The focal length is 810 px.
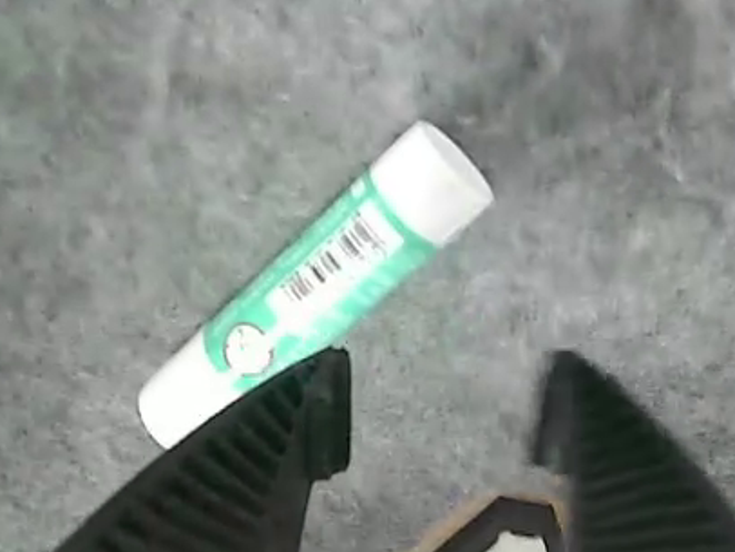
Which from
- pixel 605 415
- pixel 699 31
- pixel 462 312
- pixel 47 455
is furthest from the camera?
pixel 47 455

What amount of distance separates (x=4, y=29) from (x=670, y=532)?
13.9 centimetres

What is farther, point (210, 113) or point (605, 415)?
point (210, 113)

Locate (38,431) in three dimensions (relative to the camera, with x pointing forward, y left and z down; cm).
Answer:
(19.1, 7.3, 3.5)

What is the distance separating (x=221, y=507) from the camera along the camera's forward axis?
0.321ft

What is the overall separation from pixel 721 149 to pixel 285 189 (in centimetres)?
8.4

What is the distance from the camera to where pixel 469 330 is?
0.170 metres

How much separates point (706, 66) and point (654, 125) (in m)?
0.014

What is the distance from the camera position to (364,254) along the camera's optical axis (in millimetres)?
145

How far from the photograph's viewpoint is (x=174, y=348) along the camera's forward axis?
178 millimetres

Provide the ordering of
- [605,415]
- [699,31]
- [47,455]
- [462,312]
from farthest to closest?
[47,455]
[462,312]
[699,31]
[605,415]

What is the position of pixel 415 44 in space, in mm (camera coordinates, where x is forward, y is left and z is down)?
(147, -9, -42)

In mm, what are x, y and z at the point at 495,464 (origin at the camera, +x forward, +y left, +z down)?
(185, -29, 43)

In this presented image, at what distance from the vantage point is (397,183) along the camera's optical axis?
0.139m

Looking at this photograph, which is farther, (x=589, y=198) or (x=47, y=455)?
(x=47, y=455)

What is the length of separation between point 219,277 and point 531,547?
0.296ft

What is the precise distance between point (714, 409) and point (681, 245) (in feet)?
0.132

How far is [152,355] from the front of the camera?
7.05 inches

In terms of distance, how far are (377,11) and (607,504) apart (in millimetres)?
93

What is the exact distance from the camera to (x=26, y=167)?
0.537ft

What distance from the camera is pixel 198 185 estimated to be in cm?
16.2

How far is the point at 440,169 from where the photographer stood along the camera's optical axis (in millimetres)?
137

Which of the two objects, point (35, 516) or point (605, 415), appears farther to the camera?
point (35, 516)
